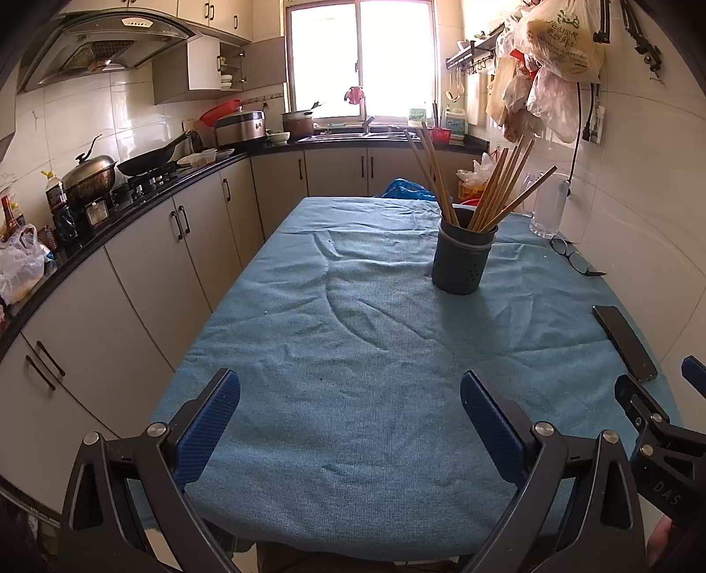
What depth does the camera see pixel (423, 266) at?
Options: 20 centimetres | 41 centimetres

41 centimetres

Which of these two is further from the camera: pixel (368, 256), pixel (168, 357)?
Options: pixel (168, 357) | pixel (368, 256)

pixel (168, 357)

How far apart are pixel (418, 246) and pixel (212, 474) in real space, point to point?
Options: 72 centimetres | 29 centimetres | 46 centimetres | 18 centimetres

46 centimetres

For this image, is pixel (335, 86) less than 70 centimetres away from the camera?
Options: Yes | No

No

